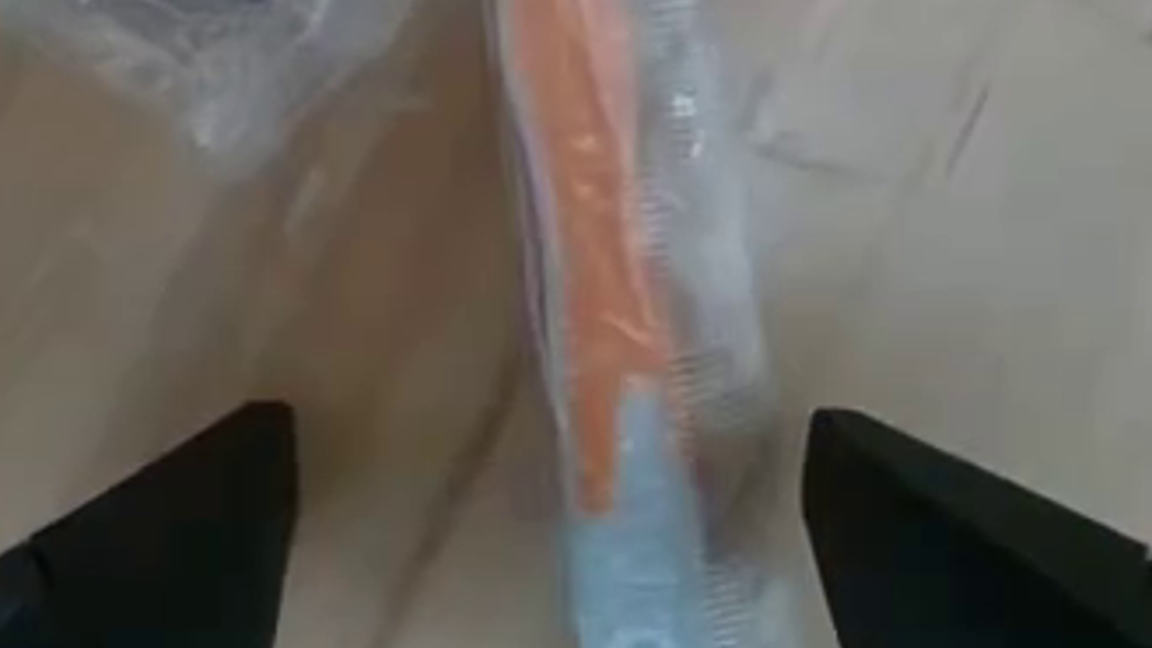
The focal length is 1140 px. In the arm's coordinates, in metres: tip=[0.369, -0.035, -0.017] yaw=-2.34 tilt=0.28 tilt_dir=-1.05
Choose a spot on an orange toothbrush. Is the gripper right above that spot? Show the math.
Orange toothbrush: pixel (593, 222)
Going straight down, the gripper lands at: (554, 449)
Gap right in the image ≈ 0.002 m
Gap up in the image ≈ 0.022 m
Image right, in the arm's axes = (cos(yaw), sin(yaw)) = (cos(-2.34), sin(-2.34)) = (-0.696, -0.718)
Image up, in the arm's axes = (-sin(yaw), cos(yaw)) = (0.718, -0.696)
Move = gap right · image right + gap up · image up = 0.002 · (-0.696, -0.718) + 0.022 · (0.718, -0.696) = (0.014, -0.017) m
Target = tip + move = (0.369, -0.035) + (0.014, -0.017) = (0.383, -0.052) m
Distance to move = √(0.014² + (-0.017)²) = 0.022 m
Lined up (within 0.02 m)? 0.022 ≥ 0.02, so no
